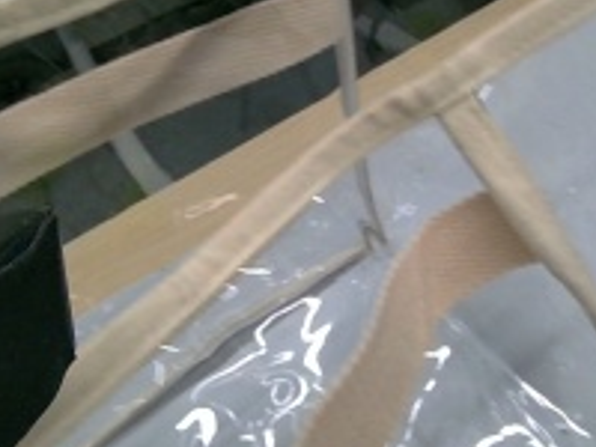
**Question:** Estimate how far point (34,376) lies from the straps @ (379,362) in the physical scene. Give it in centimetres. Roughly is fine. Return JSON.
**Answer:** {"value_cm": 8}

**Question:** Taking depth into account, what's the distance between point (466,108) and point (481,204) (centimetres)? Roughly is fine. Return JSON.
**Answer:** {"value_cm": 3}

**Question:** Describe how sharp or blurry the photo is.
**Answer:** Somewhat blurry, soft focus

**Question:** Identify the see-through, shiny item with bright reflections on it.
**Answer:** A clear plastic bag

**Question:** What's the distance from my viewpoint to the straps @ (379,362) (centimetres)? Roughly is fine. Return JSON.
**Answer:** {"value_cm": 15}

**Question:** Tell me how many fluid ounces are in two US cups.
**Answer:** Two US cups hold 16 US fluid ounces.

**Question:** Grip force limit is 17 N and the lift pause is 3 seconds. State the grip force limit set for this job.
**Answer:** 17 N

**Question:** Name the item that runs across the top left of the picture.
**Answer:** A beige fabric strap

